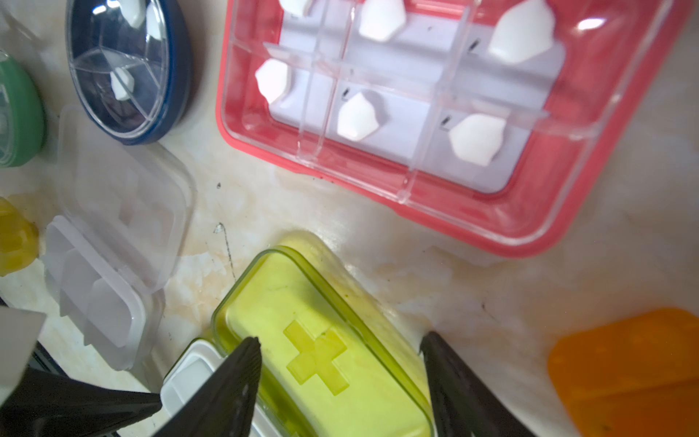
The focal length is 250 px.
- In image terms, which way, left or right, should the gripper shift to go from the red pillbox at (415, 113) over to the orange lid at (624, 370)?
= right
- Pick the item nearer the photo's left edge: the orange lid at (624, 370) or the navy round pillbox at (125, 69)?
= the navy round pillbox
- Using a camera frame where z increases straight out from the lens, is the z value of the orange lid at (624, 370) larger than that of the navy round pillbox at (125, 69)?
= no
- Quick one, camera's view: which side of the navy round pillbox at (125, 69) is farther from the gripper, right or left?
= left
